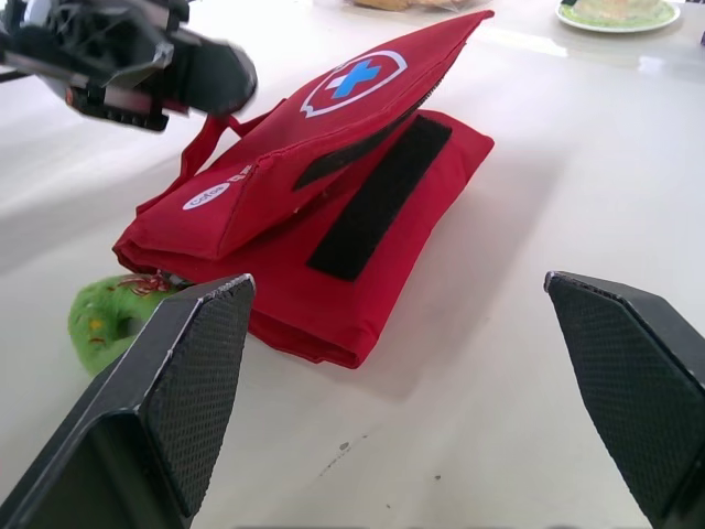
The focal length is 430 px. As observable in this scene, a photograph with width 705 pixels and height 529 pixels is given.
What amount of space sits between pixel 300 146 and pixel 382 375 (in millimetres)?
103

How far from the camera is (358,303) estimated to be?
0.19 meters

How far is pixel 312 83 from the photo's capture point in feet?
0.85

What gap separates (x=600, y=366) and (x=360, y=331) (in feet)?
0.35

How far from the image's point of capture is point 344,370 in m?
0.19

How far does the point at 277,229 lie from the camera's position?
218mm

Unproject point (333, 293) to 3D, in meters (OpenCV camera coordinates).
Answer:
(-0.009, 0.013, 0.190)

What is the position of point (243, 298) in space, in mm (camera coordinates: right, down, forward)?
(-25, 8, 98)

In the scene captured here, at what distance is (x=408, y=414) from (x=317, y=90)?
182 mm

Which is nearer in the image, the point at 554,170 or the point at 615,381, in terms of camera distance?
the point at 615,381

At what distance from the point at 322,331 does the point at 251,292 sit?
0.261 ft

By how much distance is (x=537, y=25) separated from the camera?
46.9 centimetres

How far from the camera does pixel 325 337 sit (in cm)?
17.7

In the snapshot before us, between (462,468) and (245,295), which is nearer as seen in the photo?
(245,295)

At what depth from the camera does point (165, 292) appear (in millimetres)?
218

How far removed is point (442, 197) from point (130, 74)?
152mm

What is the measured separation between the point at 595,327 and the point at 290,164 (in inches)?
4.76

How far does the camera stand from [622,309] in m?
0.07

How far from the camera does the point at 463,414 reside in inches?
6.74

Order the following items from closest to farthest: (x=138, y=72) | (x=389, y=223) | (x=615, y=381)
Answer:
(x=615, y=381) → (x=138, y=72) → (x=389, y=223)

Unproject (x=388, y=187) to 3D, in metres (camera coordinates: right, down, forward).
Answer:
(0.018, -0.040, 0.229)

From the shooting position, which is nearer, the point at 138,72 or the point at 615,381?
the point at 615,381

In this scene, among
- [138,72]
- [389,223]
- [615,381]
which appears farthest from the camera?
[389,223]
